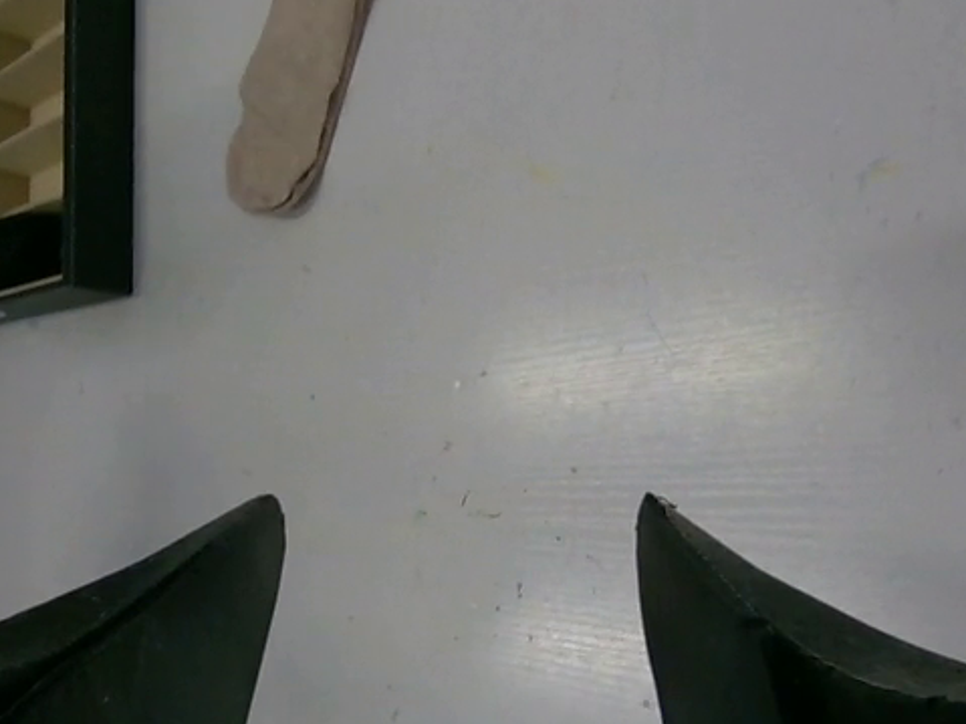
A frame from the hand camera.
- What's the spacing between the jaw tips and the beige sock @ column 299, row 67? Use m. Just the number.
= 0.387
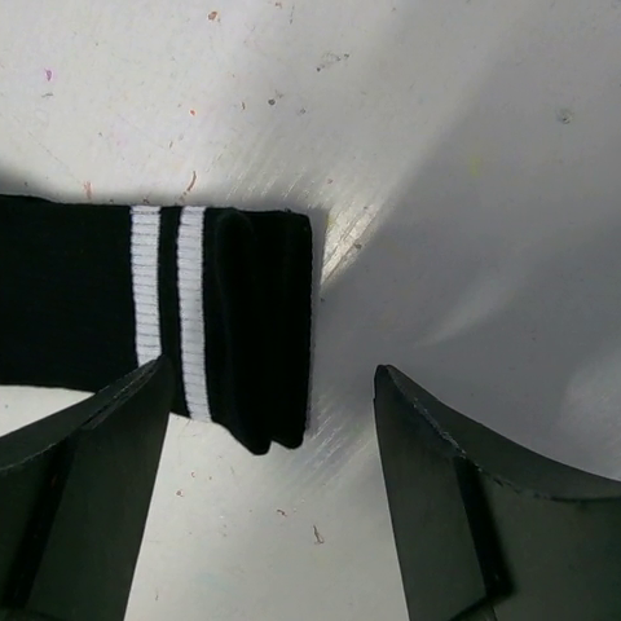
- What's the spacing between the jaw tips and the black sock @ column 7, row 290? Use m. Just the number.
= 0.114
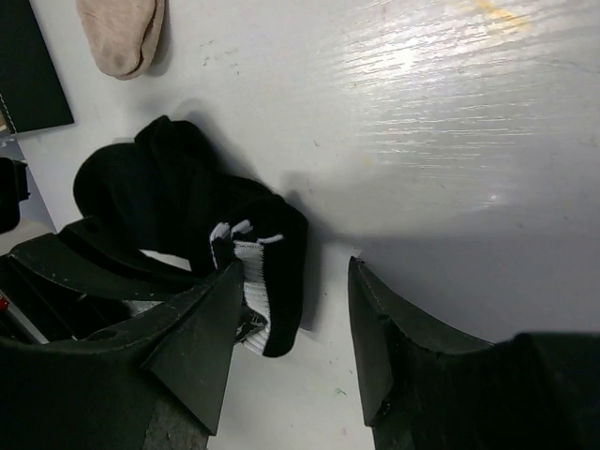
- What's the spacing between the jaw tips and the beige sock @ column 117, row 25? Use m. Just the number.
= 0.162
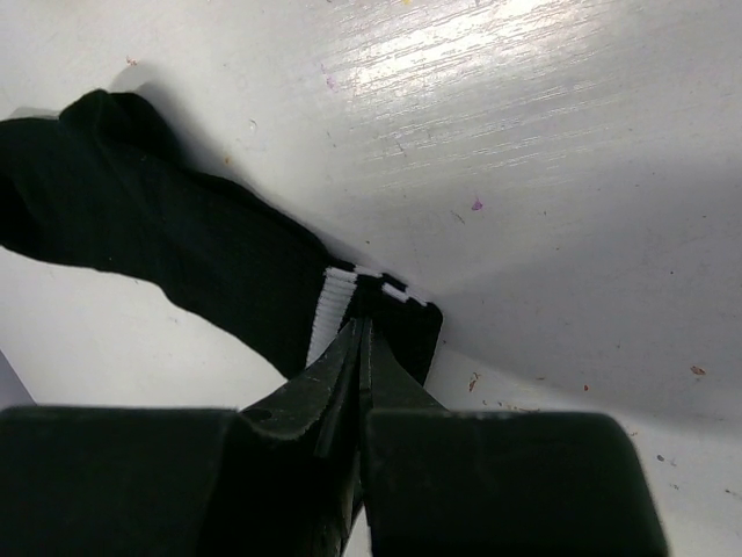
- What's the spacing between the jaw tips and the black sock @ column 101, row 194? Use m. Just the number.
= 0.141
